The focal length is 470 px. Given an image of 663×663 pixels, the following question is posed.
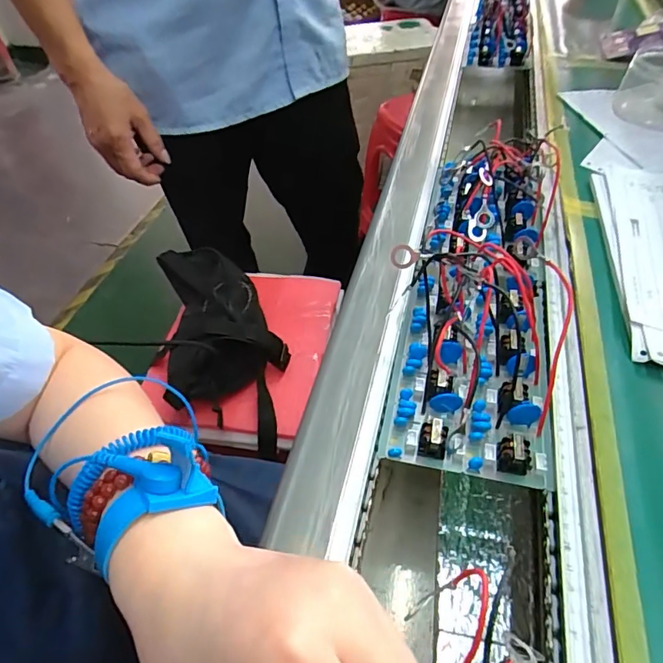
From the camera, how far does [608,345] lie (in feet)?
1.01

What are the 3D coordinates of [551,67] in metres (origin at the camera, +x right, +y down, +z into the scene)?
(0.298, -0.358, 0.638)

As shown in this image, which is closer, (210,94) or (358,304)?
(358,304)

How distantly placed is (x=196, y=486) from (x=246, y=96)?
609 millimetres

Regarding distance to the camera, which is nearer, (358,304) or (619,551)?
(619,551)

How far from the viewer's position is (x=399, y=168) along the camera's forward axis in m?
0.49

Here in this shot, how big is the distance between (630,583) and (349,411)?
16.2cm

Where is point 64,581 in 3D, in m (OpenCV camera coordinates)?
(-0.176, 0.165, 0.310)

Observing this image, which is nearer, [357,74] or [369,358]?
[369,358]

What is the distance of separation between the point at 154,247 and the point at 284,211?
94.1cm

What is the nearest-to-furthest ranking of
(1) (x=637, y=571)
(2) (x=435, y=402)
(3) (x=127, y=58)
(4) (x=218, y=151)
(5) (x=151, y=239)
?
(1) (x=637, y=571) → (2) (x=435, y=402) → (3) (x=127, y=58) → (4) (x=218, y=151) → (5) (x=151, y=239)

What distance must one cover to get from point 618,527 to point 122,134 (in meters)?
0.65

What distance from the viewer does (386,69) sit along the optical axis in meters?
1.45

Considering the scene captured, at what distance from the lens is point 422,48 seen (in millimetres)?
1378

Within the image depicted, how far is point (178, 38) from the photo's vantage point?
1.921 ft

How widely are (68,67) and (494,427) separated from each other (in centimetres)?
64.0

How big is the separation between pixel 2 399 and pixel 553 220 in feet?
1.39

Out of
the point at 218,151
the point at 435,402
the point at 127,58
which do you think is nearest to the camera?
the point at 435,402

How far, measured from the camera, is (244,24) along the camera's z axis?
0.59 m

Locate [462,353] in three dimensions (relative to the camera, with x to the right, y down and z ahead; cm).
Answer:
(8.9, 1.5, 31.9)

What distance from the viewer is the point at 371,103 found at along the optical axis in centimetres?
153.3

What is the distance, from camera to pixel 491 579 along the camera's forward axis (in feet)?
1.05

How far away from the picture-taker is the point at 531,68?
26.30 inches
